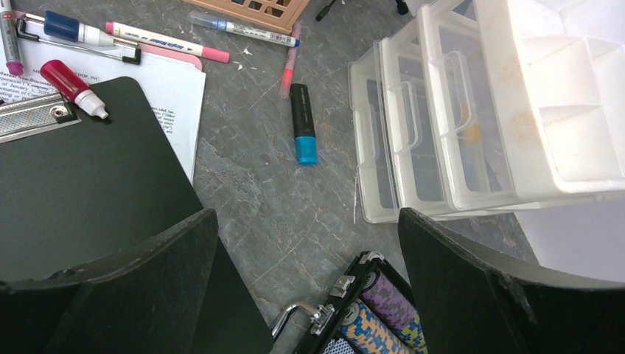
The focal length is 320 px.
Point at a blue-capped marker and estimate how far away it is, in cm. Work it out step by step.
Pixel: (300, 99)
Edge pixels: (299, 84), (308, 164)
Size in the image = √((308 - 299)² + (164 - 84)²) = 81 px
Actual size ≈ 10.5 cm
Distance from the camera = focal length × actual size / size in the image = 320 × 10.5 / 81 = 41.5 cm
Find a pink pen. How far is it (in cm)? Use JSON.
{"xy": [287, 75], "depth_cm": 40.0}
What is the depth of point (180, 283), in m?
0.106
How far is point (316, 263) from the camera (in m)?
0.377
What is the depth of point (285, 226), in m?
0.368
